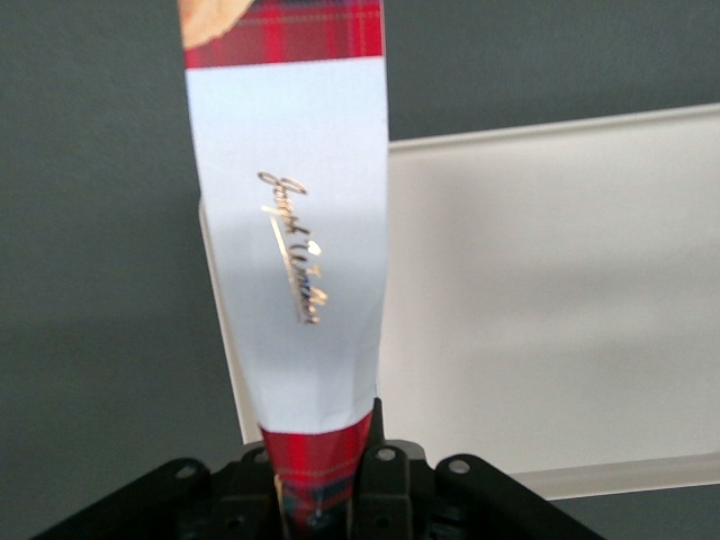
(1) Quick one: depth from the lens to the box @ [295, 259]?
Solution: Estimated at 8.0 centimeters.
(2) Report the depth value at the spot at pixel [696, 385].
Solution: The depth is 31.8 centimeters.
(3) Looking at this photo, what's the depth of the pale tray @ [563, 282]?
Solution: Around 30.3 centimeters.
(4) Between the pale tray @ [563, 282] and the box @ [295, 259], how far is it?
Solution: Looks like 26.9 centimeters.
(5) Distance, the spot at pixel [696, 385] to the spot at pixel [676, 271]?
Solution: About 8.9 centimeters, straight-line.
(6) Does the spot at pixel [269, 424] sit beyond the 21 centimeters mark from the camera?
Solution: no
